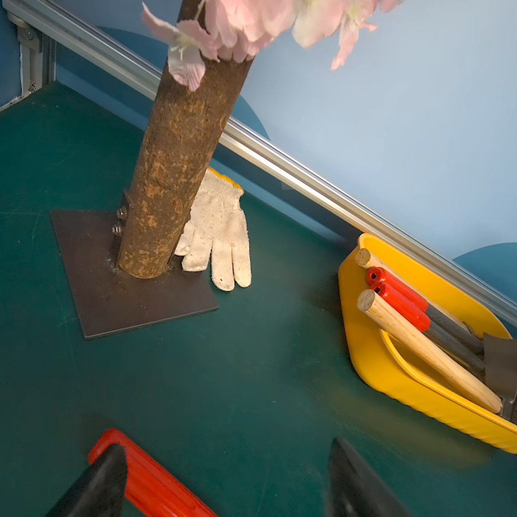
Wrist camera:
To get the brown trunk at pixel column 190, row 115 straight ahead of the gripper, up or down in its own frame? In the gripper's own frame, pointing straight at the brown trunk at pixel column 190, row 115 requires the gripper to move up.
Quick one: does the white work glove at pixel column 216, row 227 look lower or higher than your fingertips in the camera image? In the camera image, the white work glove at pixel column 216, row 227 appears higher than the fingertips.
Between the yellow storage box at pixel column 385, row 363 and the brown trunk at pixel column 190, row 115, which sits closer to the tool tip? It's the brown trunk that's closer.
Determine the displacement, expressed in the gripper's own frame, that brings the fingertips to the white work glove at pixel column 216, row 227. Move the gripper 1.4 cm left, 2.9 cm down and 31.8 cm forward.
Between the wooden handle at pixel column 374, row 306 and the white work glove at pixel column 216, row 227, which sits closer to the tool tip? It's the wooden handle that's closer.
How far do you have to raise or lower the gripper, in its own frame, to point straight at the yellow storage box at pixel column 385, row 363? Move 13.1 cm down.
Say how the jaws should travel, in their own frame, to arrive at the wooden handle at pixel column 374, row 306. In the end effector's frame, the offset from the fingertips to the wooden handle at pixel column 374, row 306 is 14.6 cm right, 6.2 cm down and 18.1 cm forward.
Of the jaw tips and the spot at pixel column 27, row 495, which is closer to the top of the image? The jaw tips are closer to the top edge than the spot at pixel column 27, row 495.
